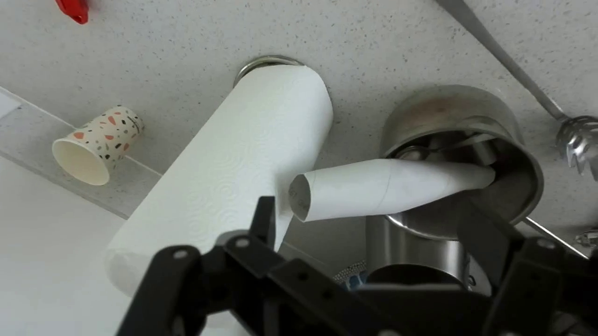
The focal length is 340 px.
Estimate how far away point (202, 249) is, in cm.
24.1
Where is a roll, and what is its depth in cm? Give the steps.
Location: (383, 185)
Edge pixels: (388, 158), (395, 212)
Span in pixels = sqrt((395 - 388)^2 + (212 - 158)^2) = 54 px
Actual span ≈ 5.5 cm
Distance from the camera = focal length * actual span / span in pixels = 340 * 5.5 / 54 = 34.6 cm
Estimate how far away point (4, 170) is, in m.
0.520
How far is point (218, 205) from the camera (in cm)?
26.6
